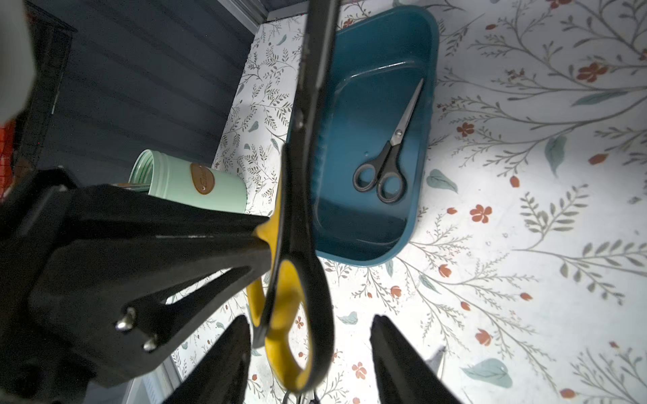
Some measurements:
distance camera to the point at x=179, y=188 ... 0.33 m
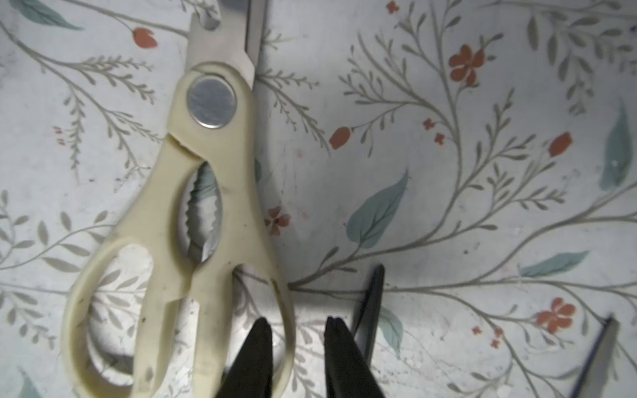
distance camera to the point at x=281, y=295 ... 0.11 m
